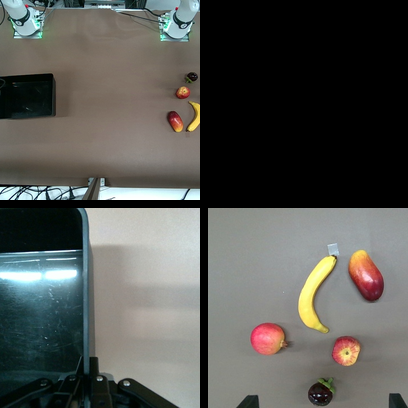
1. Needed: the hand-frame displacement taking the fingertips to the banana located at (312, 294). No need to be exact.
Left by 0.05 meters, up by 0.08 meters, forward by 0.36 meters.
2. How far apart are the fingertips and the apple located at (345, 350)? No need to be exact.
Approximately 0.34 meters.
